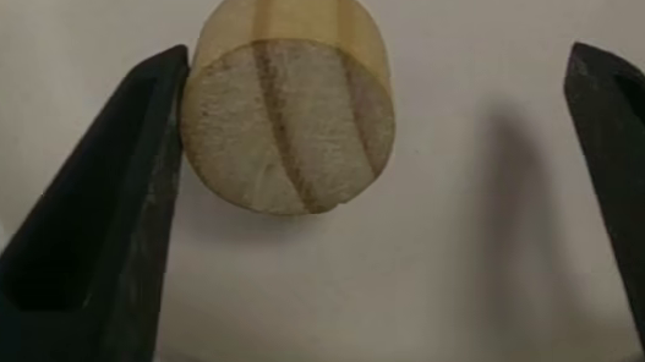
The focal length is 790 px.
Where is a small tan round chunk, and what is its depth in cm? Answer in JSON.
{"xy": [287, 100], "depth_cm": 12.1}
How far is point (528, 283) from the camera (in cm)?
14.1
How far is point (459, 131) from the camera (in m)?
0.153
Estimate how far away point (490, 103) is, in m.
0.153
